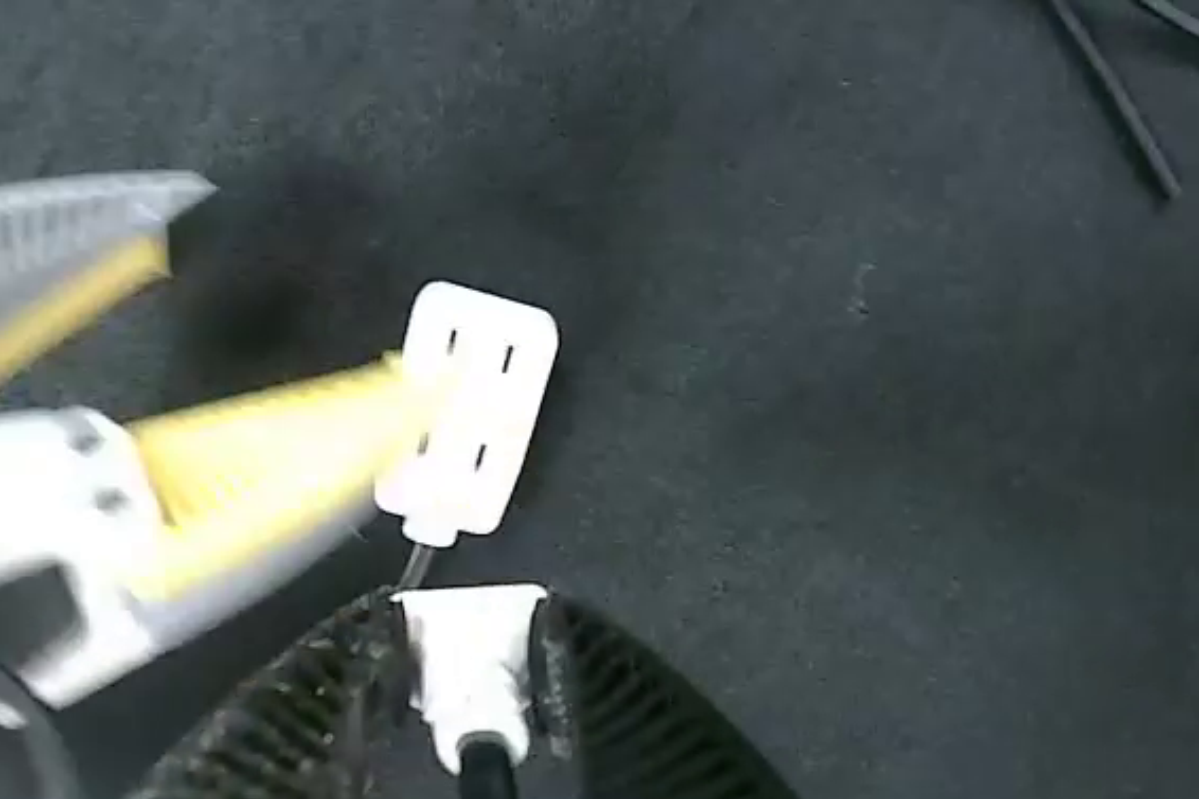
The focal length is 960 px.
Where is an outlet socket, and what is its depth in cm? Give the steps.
Location: (475, 401)
Opposite edges: (426, 544), (494, 294)
Span in pixels = sqrt((494 - 426)^2 + (544 - 294)^2) = 259 px
Actual span ≈ 5.9 cm
Distance from the camera = focal length * actual span / span in pixels = 960 * 5.9 / 259 = 21.9 cm
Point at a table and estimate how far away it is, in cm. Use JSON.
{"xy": [880, 424], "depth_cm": 21.8}
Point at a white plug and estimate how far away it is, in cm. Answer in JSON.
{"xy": [475, 660], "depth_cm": 13.3}
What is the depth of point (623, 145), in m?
0.199
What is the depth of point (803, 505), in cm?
22.6
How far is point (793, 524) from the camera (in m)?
0.227
